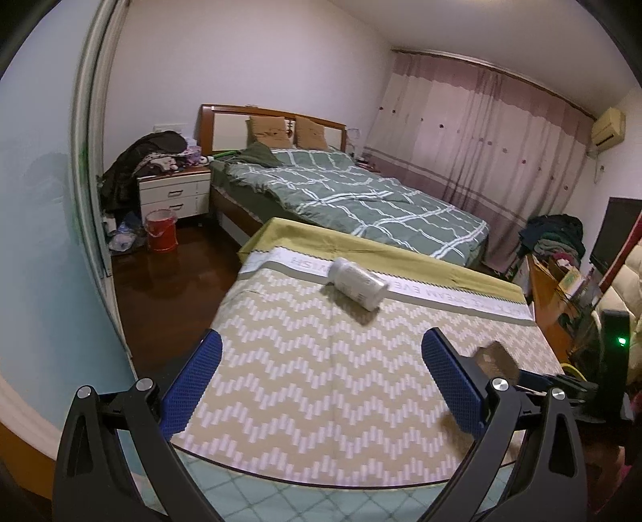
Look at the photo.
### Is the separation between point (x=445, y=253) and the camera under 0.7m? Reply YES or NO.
NO.

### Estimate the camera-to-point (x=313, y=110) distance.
2.54m.

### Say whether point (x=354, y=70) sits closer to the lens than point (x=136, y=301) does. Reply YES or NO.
NO.

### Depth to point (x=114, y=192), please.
1.28m.

